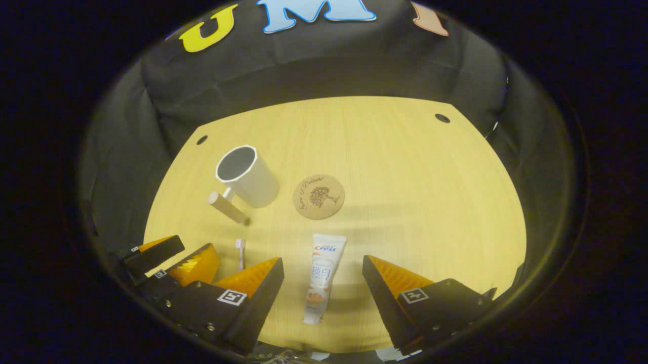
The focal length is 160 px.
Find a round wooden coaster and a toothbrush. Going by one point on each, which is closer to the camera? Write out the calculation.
Round wooden coaster: pixel (318, 196), depth ≈ 30.4 cm
Toothbrush: pixel (239, 244), depth ≈ 25.6 cm
Comparison: 25.6 < 30.4
Closer: toothbrush
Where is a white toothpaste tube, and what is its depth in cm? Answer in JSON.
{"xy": [327, 243], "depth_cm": 24.4}
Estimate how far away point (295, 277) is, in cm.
22.4
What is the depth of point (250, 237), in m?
0.273
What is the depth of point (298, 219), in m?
0.286
